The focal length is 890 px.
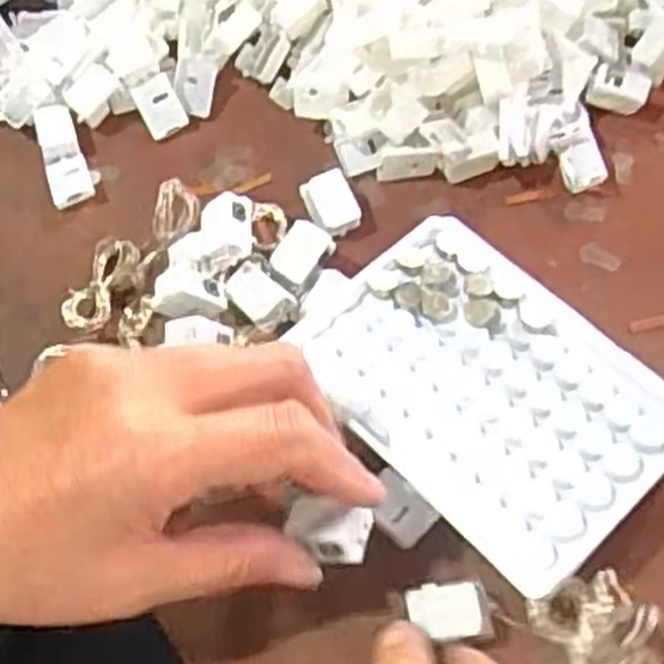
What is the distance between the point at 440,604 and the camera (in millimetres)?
312

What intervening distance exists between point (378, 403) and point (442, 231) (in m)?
0.081

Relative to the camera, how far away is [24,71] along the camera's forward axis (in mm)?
428

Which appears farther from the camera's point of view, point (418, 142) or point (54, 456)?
point (418, 142)

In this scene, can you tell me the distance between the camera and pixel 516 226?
1.368 ft

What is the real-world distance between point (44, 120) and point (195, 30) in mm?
87

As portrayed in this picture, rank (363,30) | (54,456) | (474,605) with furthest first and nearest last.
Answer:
1. (363,30)
2. (474,605)
3. (54,456)

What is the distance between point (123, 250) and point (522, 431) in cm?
18.7

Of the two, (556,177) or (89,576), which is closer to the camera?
(89,576)

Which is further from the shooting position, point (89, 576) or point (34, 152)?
point (34, 152)

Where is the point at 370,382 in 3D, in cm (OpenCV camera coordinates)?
(1.4, 1.9, 33.9)

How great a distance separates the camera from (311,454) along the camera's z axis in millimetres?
264

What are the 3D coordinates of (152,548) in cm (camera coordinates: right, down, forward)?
(-5.5, 6.6, 26.6)

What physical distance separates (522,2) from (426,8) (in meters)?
0.049

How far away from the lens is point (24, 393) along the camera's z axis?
0.284 metres

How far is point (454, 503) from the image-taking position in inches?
12.58

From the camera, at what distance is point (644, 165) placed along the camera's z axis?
1.444 ft

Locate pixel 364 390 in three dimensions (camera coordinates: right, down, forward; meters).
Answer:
(0.012, 0.022, 0.337)

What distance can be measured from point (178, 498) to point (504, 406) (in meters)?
0.138

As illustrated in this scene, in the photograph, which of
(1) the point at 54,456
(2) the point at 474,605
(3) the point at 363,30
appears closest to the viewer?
(1) the point at 54,456

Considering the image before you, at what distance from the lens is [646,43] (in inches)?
17.87

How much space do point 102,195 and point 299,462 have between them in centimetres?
20.7

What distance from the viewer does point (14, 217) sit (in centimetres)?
40.4
